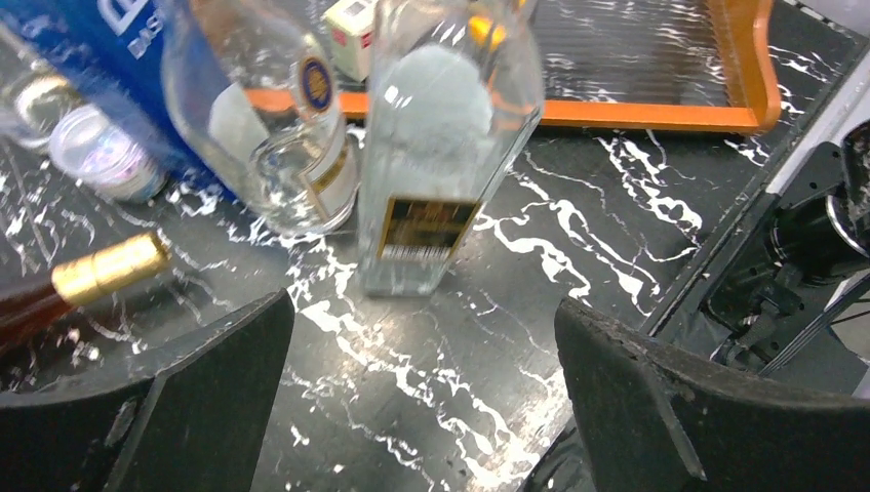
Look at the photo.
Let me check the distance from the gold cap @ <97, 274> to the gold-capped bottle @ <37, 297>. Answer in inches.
That's roughly 1.5 in.
